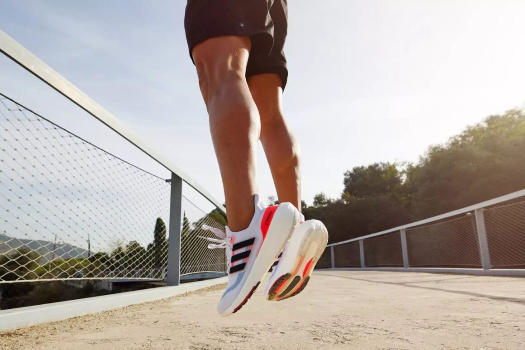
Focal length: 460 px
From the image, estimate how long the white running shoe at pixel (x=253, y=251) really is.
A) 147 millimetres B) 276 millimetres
B
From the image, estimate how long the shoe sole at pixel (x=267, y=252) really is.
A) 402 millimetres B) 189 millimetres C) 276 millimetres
C
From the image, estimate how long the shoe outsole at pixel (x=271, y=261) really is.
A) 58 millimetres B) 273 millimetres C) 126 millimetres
B
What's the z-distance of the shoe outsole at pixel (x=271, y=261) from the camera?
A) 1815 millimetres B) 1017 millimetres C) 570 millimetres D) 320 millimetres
B
